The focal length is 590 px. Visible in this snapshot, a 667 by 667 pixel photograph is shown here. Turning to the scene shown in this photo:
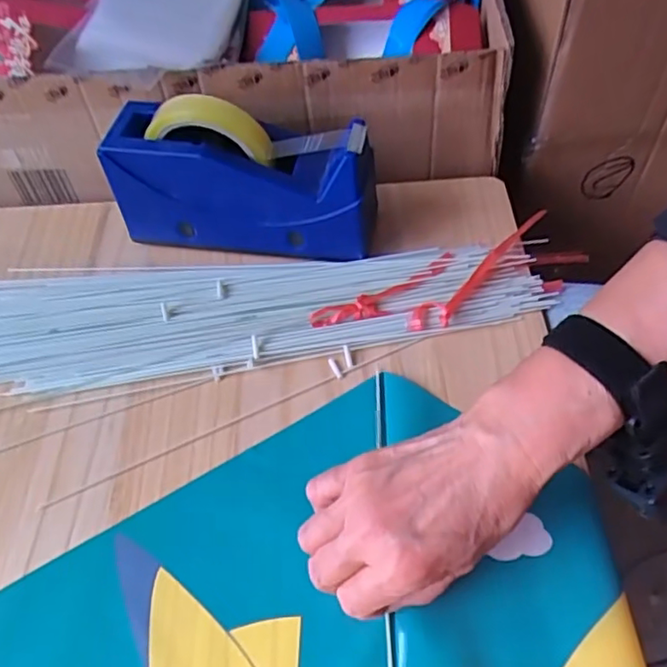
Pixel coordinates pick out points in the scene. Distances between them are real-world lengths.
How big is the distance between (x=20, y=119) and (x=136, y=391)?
285 millimetres

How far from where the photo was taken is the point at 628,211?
609 millimetres

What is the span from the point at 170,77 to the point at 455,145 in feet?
0.820

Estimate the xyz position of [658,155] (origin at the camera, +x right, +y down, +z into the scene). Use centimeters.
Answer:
(30.7, -16.8, 55.9)

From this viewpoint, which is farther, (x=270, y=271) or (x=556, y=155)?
(x=556, y=155)

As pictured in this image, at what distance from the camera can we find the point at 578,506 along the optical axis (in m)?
0.352

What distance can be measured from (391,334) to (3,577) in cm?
29.2

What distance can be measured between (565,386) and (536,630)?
0.481ft

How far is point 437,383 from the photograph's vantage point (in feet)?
1.374

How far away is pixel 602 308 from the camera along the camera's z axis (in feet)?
0.934

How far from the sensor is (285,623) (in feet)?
1.091

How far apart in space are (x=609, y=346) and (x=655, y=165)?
38.3 centimetres

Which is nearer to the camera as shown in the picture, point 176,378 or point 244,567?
point 244,567

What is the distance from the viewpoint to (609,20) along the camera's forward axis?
0.457 meters

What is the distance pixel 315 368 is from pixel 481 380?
0.118 meters

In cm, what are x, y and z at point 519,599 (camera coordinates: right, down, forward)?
(10.4, 15.0, 33.4)

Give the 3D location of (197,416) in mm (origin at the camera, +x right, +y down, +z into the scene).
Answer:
(-94, 58, 411)

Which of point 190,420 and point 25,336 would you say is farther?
point 25,336

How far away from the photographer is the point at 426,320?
437 mm

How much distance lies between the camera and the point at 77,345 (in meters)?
0.445

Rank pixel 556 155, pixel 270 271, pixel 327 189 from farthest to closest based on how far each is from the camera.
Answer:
pixel 556 155
pixel 270 271
pixel 327 189

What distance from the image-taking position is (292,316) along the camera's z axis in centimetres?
44.8

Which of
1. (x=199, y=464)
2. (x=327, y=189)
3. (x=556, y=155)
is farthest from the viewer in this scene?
(x=556, y=155)
